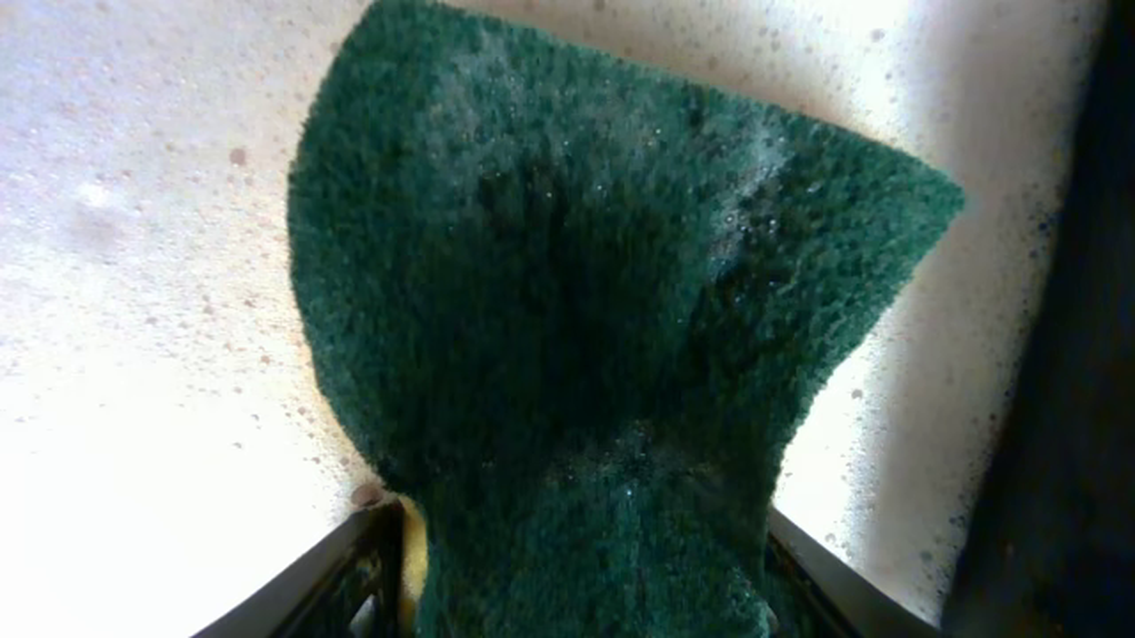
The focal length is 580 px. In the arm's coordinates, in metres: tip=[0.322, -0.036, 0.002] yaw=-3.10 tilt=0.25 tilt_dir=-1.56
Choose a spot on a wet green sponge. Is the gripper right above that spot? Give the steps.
Wet green sponge: pixel (603, 286)
Going straight down, the gripper lands at: (563, 524)
Offset right in the picture ≈ 0.006 m
Offset up in the picture ≈ 0.041 m
Picture right, in the arm's axes = (cos(yaw), sin(yaw)) = (cos(-3.10), sin(-3.10)) = (-0.999, -0.042)
Picture up, in the arm's axes = (-sin(yaw), cos(yaw)) = (0.042, -0.999)
Move = offset right × picture right + offset up × picture up = 0.006 × (-0.999, -0.042) + 0.041 × (0.042, -0.999) = (-0.004, -0.041) m
Goal = tip + move = (0.322, -0.036) + (-0.004, -0.041) = (0.318, -0.077) m
Length of the move = √((-0.004)² + (-0.041)²) = 0.041 m
Lined up (within 0.02 m)? 0.041 ≥ 0.02, so no
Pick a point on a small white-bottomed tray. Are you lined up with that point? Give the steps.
Small white-bottomed tray: pixel (144, 266)
Going straight down, the gripper lands at: (563, 524)
Offset right in the picture ≈ -0.060 m
Offset up in the picture ≈ 0.044 m
Picture right, in the arm's axes = (cos(yaw), sin(yaw)) = (cos(-3.10), sin(-3.10)) = (-0.999, -0.042)
Picture up, in the arm's axes = (-sin(yaw), cos(yaw)) = (0.042, -0.999)
Move = offset right × picture right + offset up × picture up = -0.060 × (-0.999, -0.042) + 0.044 × (0.042, -0.999) = (0.062, -0.041) m
Goal = tip + move = (0.322, -0.036) + (0.062, -0.041) = (0.384, -0.077) m
Length of the move = √(0.062² + (-0.041)²) = 0.074 m
Lined up (within 0.02 m)? 0.074 ≥ 0.02, so no
